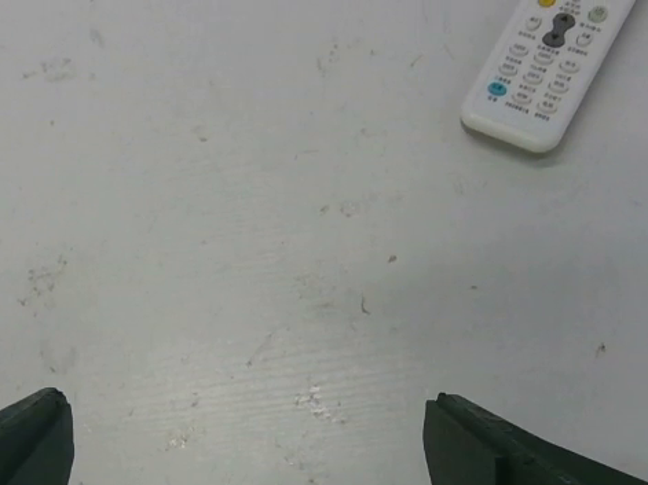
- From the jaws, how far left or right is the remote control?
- Right: 130 millimeters
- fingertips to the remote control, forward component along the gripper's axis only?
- 185 millimeters
